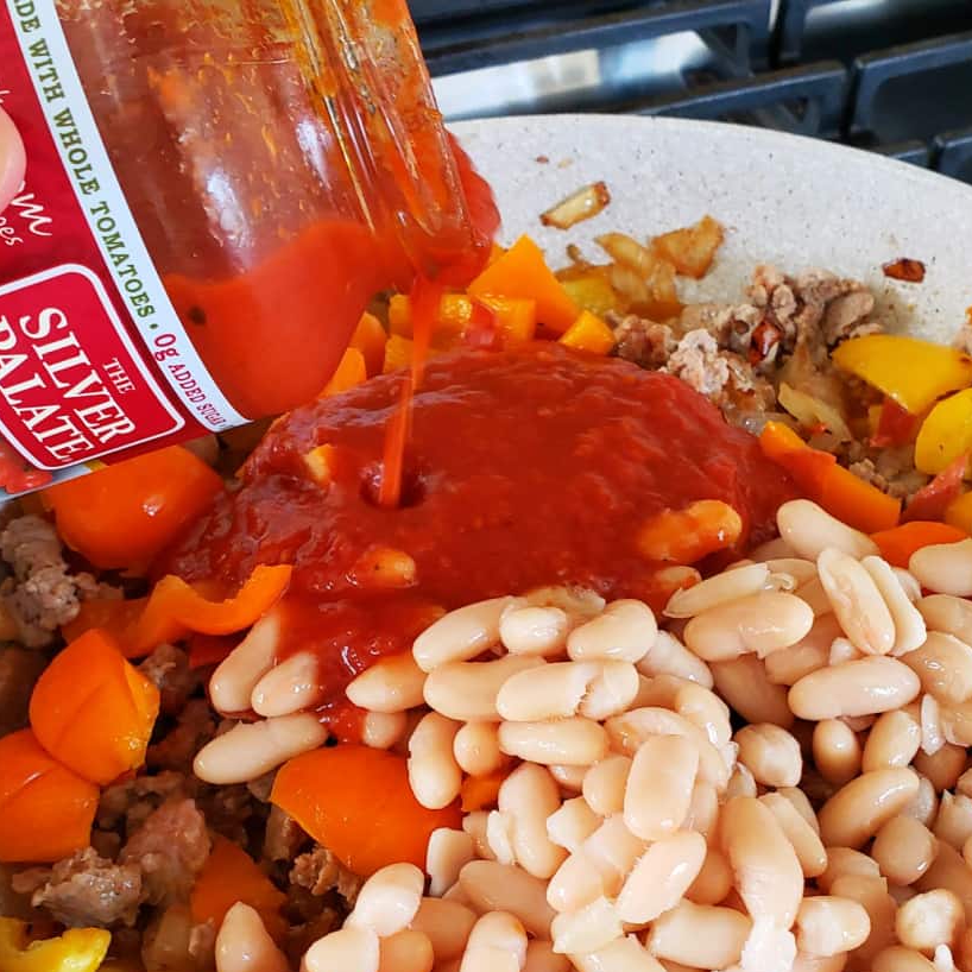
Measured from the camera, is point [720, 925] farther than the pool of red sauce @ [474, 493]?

nope

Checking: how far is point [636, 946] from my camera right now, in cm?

31.7

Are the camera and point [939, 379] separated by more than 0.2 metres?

yep

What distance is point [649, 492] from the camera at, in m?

0.374

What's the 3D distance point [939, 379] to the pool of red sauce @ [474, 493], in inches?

3.8

